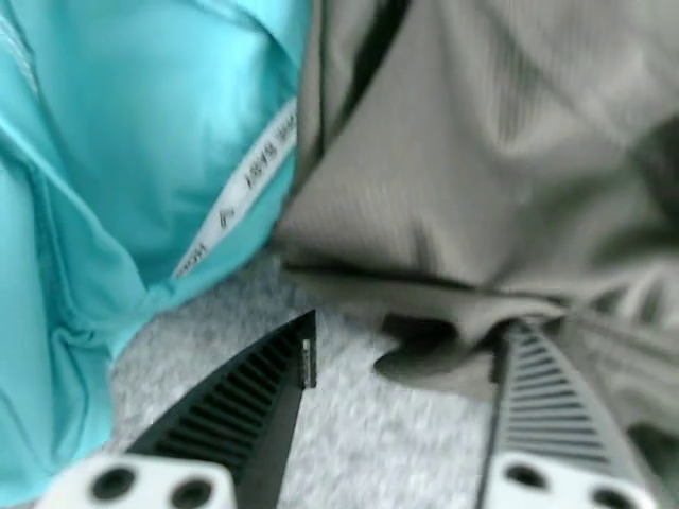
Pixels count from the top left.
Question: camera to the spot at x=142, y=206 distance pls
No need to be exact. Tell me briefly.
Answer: About 13 centimeters.

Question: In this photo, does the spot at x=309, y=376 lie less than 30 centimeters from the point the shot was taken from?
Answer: yes

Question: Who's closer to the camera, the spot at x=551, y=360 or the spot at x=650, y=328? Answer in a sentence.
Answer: It looks like the spot at x=551, y=360 is nearer.

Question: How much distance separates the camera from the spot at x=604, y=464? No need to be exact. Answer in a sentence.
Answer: I'd say 7 centimeters.

